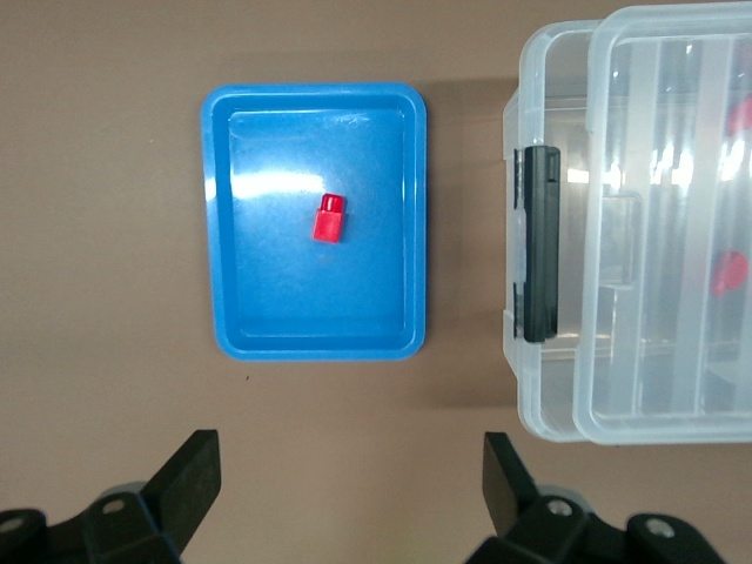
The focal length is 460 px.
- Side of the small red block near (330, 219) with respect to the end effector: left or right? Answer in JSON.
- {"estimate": "left"}
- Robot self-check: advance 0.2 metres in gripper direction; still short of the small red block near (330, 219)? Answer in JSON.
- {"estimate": true}
